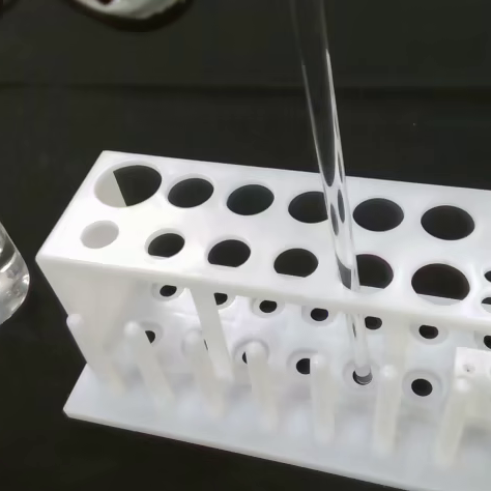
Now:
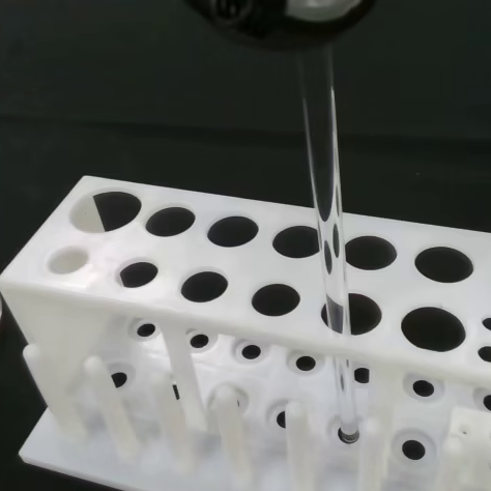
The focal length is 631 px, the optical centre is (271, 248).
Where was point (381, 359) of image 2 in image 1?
[395, 314]
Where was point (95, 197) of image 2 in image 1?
[115, 172]
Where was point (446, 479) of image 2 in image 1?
[455, 413]
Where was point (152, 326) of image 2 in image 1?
[174, 287]
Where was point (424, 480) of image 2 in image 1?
[432, 413]
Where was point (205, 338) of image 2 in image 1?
[224, 295]
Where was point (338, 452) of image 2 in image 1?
[354, 392]
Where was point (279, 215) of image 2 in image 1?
[292, 182]
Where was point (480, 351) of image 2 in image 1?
[483, 302]
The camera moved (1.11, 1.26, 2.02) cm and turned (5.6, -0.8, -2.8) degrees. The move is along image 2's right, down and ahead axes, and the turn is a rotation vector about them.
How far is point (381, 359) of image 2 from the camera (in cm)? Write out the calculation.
Match in image 1: (395, 314)
Lens distortion: small
Corrected for the turn = (395, 314) rotated by (-5.6, 0.8, 2.8) degrees = (401, 384)
Disparity in y = 384 - 359 = 25 px
Pixels from centre = 384 - 248 = 136 px
Depth = (focal length · move down - pixels from centre · move ahead) / disparity = (631 · 1.26 - 136 · 2.02) / 25 = (795.06 - 274.72) / 25 = 520.34 / 25 = 20.8 cm
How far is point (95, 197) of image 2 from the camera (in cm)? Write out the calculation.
Match in image 1: (115, 172)
Lens distortion: small
Corrected for the turn = (115, 172) rotated by (-5.6, 0.8, 2.8) degrees = (128, 227)
Disparity in x = 128 - 95 = 33 px
Pixels from centre = 128 - 271 = -143 px
Depth = (focal length · move right - pixels from centre · move ahead) / disparity = (631 · 1.11 - (-143) · 2.02) / 33 = (700.41 - (-288.86)) / 33 = 989.27 / 33 = 30.0 cm
